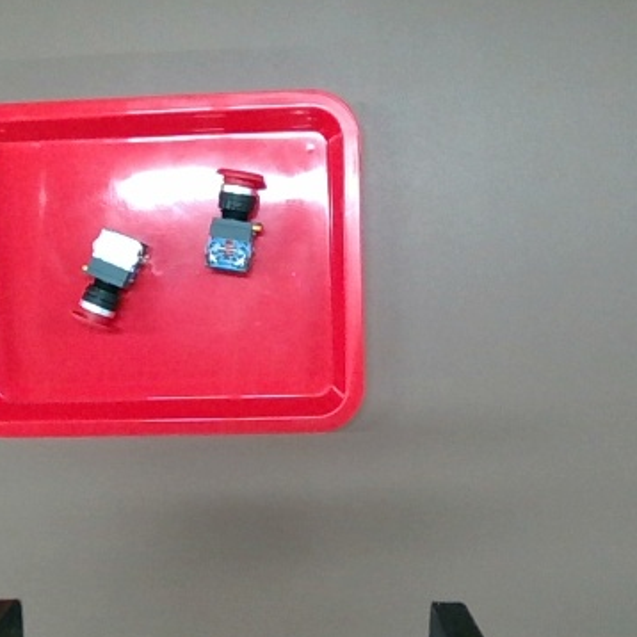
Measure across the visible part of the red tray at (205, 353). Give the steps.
Physical size ≈ 26.2 cm
Edge pixels: (146, 99), (155, 433)
Apparent size = sqrt((155 - 146)^2 + (433 - 99)^2) = 334 px
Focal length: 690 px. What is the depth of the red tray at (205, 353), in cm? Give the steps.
Distance from the camera = focal length * physical size / apparent size = 690 * 26.2 / 334 = 54.1 cm
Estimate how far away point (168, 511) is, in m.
0.592
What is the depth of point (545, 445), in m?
0.572
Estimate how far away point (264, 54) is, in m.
0.548
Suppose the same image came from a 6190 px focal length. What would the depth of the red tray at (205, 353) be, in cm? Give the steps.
Distance from the camera = focal length * physical size / apparent size = 6190 * 26.2 / 334 = 485.6 cm
